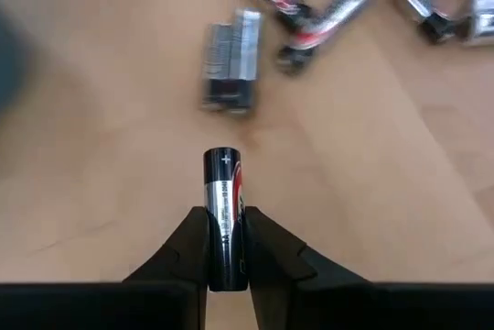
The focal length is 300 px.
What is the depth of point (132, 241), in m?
0.137
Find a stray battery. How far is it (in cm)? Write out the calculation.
Pixel: (233, 46)
Edges: (206, 58), (257, 62)
Span in pixels = √((257 − 206)² + (62 − 58)²) = 51 px
Real span ≈ 2.4 cm
Depth = focal length × real span / span in pixels = 300 × 2.4 / 51 = 14.1 cm
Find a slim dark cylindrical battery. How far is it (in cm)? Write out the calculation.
Pixel: (225, 205)
Edges: (222, 147), (228, 290)
Span in pixels = √((228 − 222)² + (290 − 147)²) = 143 px
Real span ≈ 4.6 cm
Depth = focal length × real span / span in pixels = 300 × 4.6 / 143 = 9.7 cm
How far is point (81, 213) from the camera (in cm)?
14.5
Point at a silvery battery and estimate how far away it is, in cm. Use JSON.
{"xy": [217, 60], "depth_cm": 14.0}
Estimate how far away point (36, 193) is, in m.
0.152
